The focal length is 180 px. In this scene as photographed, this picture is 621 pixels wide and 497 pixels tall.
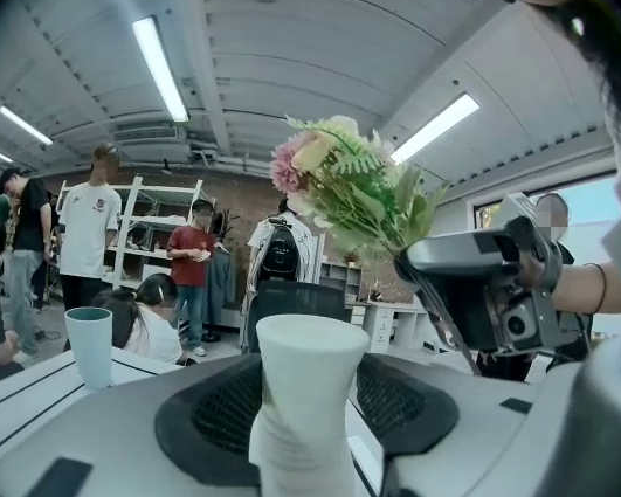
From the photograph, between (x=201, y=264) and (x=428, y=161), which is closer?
(x=201, y=264)

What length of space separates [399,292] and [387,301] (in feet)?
1.032

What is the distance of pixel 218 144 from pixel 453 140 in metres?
3.087

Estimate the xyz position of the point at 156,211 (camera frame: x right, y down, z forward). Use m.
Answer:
(-2.341, -0.626, 2.184)

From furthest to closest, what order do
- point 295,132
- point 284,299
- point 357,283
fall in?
point 357,283
point 295,132
point 284,299

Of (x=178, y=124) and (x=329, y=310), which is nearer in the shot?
(x=329, y=310)

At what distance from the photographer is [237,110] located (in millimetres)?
1807

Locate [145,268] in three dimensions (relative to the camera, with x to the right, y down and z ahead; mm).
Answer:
(-1923, 189, 1606)

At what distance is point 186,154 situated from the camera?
219.7 cm

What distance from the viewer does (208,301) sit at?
1.873 metres

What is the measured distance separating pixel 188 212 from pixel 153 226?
0.548m

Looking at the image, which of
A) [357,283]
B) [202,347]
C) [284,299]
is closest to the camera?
[284,299]

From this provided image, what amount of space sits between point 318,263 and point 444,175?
2.536 meters

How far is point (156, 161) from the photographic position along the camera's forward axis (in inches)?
90.60

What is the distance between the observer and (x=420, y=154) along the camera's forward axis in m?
2.122

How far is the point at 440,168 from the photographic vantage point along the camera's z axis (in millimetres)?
2269

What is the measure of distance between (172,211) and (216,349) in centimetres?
210.8

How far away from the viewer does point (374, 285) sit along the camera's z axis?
9.646ft

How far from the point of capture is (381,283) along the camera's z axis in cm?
299.2

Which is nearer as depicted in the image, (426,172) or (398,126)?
(398,126)

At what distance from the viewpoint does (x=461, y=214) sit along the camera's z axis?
97.21 inches

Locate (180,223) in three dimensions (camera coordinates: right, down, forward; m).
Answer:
(-1.521, -0.318, 1.811)

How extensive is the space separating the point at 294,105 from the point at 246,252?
6.475 ft
